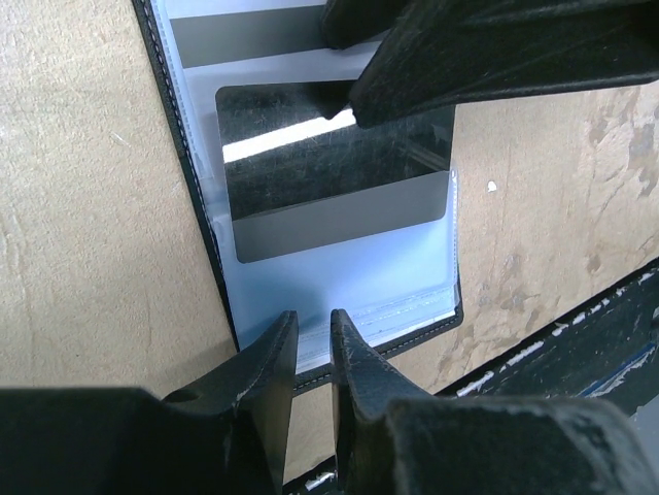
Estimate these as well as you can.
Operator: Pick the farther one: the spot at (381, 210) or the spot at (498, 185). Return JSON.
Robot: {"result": "spot at (498, 185)"}
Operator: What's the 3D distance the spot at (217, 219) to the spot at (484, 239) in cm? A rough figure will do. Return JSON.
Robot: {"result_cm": 13}
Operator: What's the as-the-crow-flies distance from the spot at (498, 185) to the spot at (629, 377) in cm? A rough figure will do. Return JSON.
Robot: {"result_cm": 21}
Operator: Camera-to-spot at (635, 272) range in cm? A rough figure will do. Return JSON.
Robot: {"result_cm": 27}
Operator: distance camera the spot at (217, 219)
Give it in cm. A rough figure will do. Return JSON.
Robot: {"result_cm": 13}
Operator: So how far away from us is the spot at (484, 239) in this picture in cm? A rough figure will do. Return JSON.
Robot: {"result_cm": 20}
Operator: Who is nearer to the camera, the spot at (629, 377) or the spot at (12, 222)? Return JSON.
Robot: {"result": "spot at (12, 222)"}
